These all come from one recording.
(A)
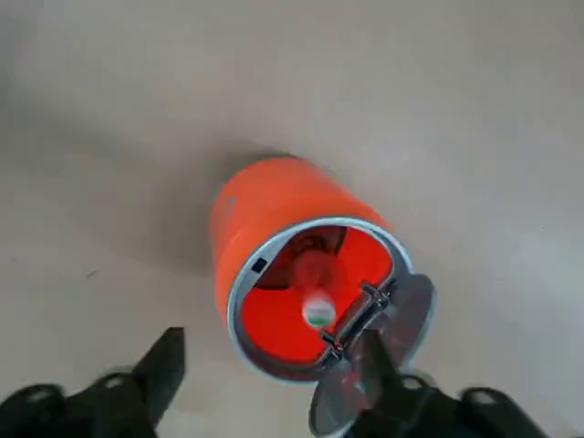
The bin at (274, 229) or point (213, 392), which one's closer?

bin at (274, 229)

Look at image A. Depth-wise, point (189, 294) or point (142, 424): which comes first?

point (142, 424)

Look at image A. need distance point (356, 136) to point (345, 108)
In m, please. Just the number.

0.040

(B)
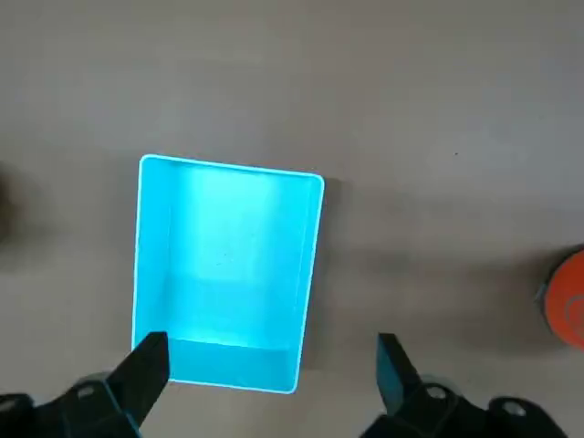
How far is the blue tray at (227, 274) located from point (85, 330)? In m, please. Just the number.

0.268

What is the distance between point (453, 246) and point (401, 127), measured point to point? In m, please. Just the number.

0.214

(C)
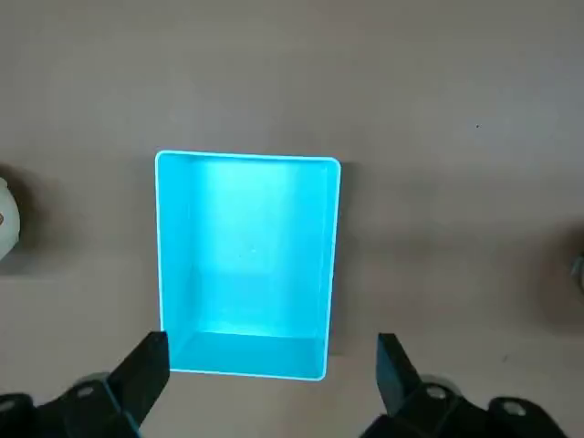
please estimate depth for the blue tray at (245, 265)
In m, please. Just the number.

0.589

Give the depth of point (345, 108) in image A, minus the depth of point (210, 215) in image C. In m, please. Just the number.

-0.124

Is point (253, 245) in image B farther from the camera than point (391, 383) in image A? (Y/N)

Y.

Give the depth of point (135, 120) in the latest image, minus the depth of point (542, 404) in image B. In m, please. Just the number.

-0.086

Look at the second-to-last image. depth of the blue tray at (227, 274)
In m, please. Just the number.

0.587

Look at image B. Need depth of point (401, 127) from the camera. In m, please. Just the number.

0.549

